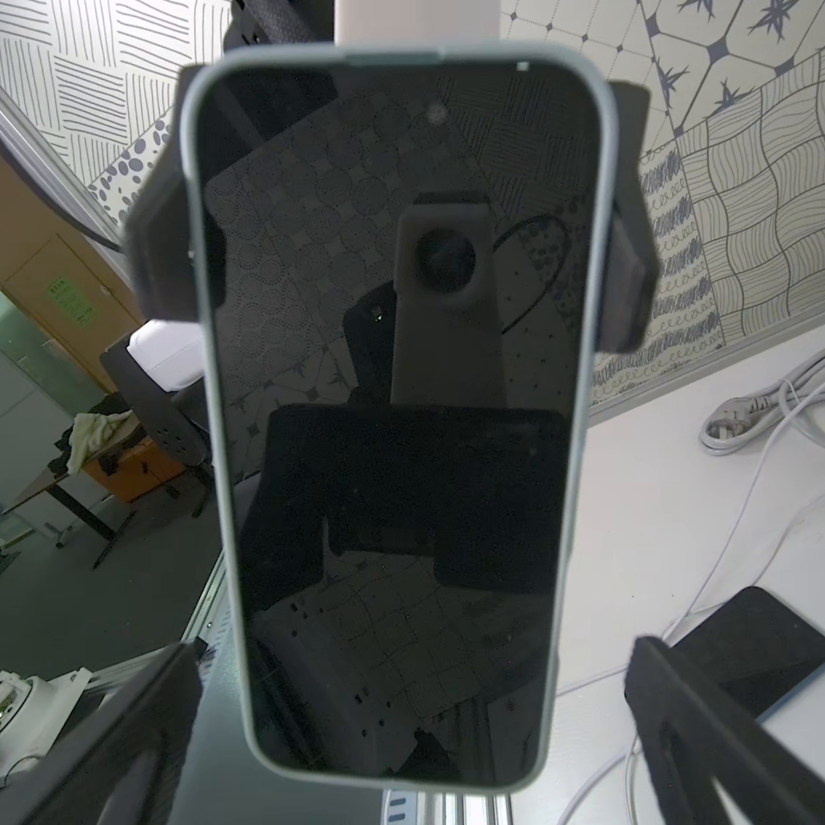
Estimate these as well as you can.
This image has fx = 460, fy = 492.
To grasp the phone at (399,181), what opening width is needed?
I'd put it at 7.6 centimetres.
